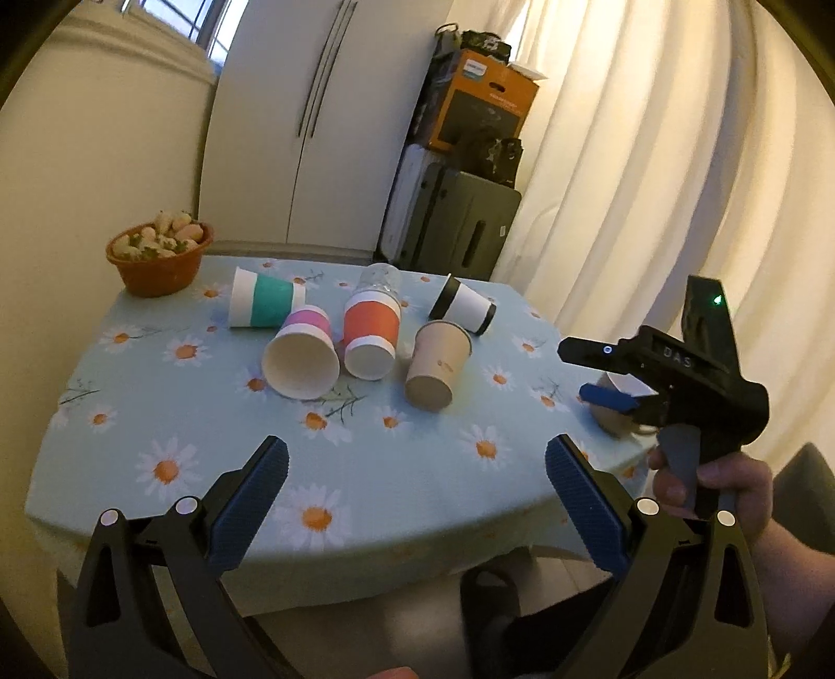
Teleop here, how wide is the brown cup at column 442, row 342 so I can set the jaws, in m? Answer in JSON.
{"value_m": 0.053}

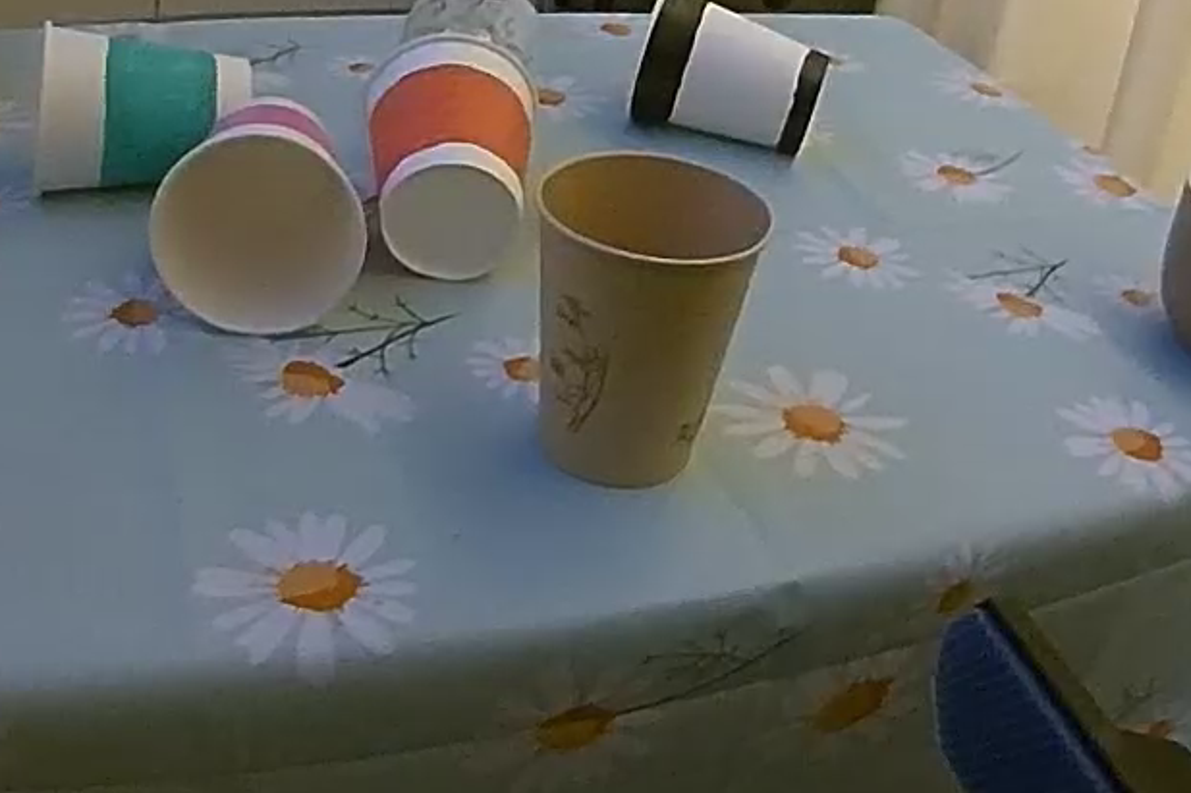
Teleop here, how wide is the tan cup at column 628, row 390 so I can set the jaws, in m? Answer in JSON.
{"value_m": 0.056}

